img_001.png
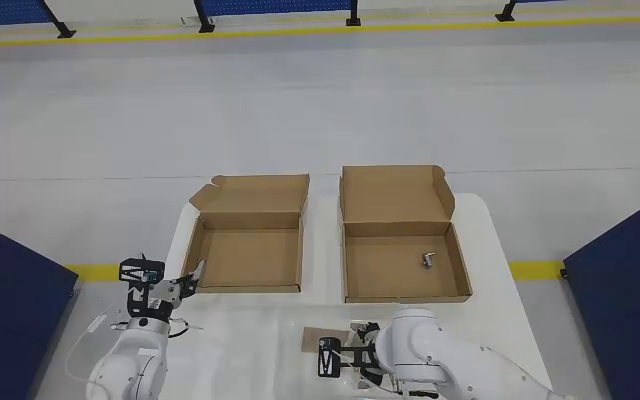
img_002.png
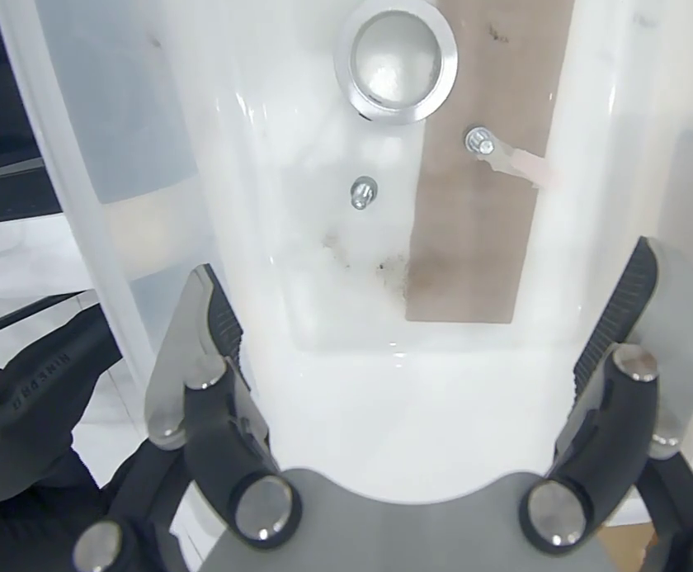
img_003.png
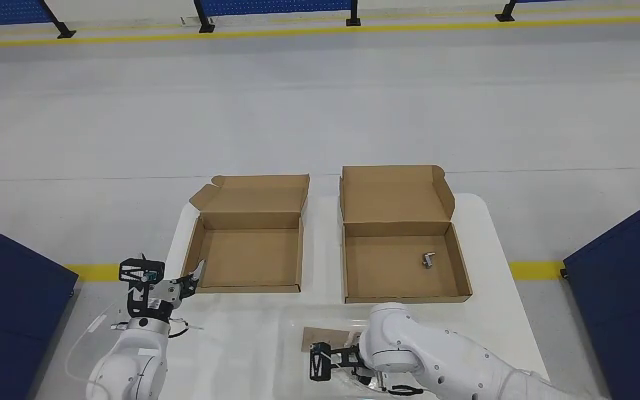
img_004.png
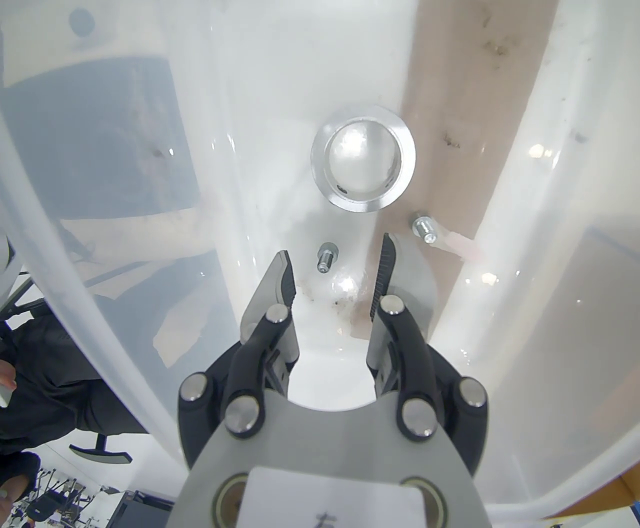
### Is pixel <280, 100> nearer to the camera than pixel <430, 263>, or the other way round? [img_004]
Pixel <280, 100> is closer to the camera.

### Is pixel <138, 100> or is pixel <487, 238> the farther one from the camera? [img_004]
I'd go with pixel <487, 238>.

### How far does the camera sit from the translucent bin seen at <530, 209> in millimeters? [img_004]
The depth is 134 millimeters.

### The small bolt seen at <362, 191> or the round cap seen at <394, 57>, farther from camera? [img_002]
The farther one is the small bolt.

